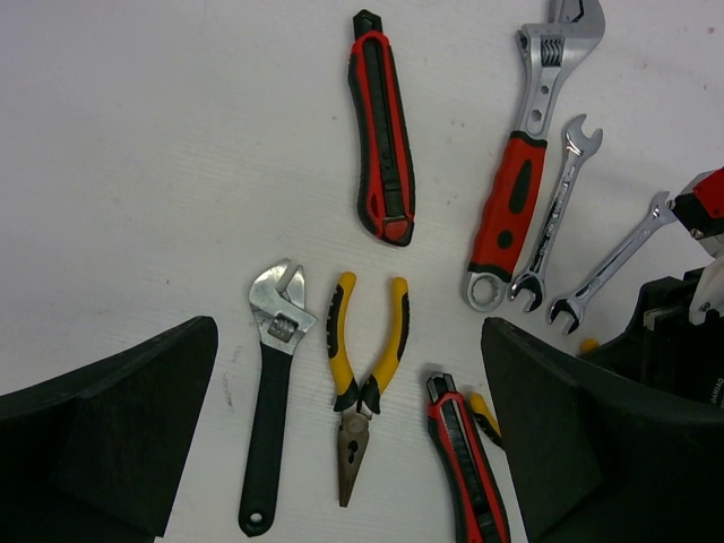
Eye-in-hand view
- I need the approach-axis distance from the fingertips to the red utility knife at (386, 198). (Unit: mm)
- About 147mm along the axis.
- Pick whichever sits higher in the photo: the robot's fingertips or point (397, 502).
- In the photo, the robot's fingertips appear higher than point (397, 502).
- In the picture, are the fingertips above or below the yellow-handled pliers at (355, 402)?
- In the picture, the fingertips are above the yellow-handled pliers at (355, 402).
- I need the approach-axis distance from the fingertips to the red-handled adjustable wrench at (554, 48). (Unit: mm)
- About 250mm along the axis.
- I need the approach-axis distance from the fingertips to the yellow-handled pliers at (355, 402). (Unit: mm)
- About 44mm along the axis.
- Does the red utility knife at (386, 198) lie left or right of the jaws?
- The red utility knife at (386, 198)? right.
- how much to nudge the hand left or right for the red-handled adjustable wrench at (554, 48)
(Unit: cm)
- From here, 14.5cm to the right.
